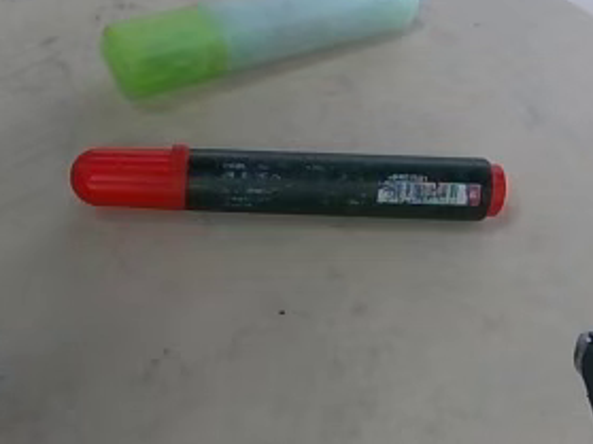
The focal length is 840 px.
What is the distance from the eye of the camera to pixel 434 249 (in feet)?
0.710

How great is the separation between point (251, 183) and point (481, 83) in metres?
0.081

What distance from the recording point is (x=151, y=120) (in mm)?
229

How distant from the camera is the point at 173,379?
186mm

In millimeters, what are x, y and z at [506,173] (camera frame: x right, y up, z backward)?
(55, 12, -233)

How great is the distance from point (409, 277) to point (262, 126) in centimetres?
5.7

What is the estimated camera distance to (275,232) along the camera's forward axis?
0.700 feet

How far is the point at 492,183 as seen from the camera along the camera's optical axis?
216mm

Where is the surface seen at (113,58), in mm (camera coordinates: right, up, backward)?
(-51, 46, -235)

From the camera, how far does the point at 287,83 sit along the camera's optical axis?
0.791 feet

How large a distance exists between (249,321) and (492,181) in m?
0.070

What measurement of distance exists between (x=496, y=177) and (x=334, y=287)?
0.049 metres

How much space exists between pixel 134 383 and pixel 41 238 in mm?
47

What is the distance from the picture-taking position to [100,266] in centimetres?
20.1

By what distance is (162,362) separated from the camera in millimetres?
188

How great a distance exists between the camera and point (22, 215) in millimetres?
208

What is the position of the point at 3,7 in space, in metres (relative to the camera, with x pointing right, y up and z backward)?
(-0.089, 0.066, -0.251)

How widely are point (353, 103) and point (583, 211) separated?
66mm
